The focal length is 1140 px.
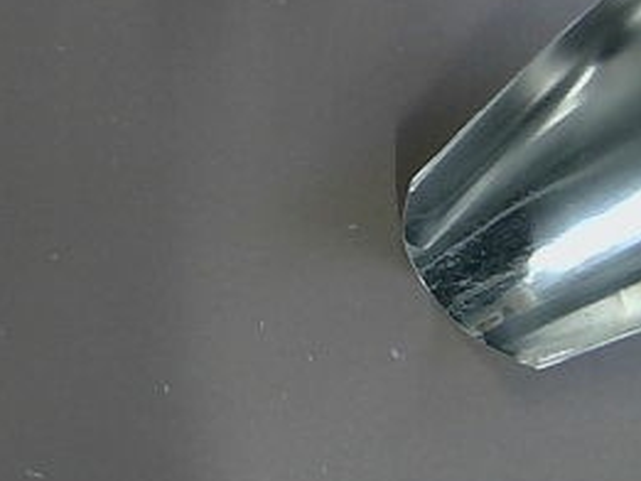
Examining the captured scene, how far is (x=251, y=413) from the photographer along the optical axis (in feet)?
1.247

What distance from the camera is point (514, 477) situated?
1.264ft

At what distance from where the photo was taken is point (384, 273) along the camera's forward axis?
0.379 meters

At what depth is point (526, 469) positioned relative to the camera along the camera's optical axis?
0.385 metres

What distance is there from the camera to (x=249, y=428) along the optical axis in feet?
1.248

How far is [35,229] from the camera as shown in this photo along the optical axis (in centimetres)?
37.3

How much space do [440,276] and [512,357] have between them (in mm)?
35

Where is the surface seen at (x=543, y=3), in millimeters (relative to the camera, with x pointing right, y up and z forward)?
(74, 78, 376)

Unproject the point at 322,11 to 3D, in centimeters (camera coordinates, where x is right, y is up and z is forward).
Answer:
(0.1, 7.6, 37.3)

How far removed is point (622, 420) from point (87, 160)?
0.633 ft

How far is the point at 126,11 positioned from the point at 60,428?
0.140 meters

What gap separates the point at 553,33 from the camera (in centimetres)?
37.7

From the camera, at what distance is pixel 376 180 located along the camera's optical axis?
14.85 inches

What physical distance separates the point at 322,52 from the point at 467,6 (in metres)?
0.050

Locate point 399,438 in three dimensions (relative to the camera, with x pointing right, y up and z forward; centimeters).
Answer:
(2.5, -6.3, 38.3)

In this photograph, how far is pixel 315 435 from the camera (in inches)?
15.02

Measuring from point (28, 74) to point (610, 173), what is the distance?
0.189 metres

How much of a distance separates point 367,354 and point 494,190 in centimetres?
6.9
